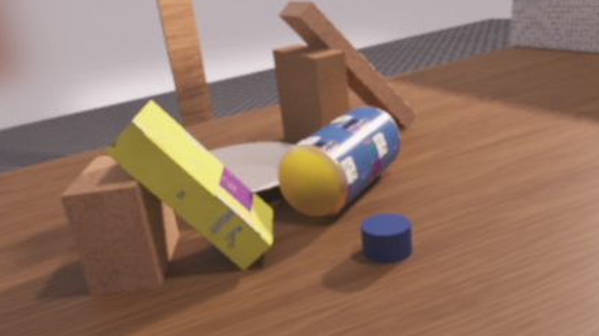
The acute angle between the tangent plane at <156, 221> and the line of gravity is 0°.
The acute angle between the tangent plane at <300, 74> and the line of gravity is 0°.
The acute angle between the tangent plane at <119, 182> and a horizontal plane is 1°.
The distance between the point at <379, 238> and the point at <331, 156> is 8.7 cm.
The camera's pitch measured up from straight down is 70°.
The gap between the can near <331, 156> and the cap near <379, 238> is 4.0 cm.
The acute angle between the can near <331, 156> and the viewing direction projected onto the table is 33°.
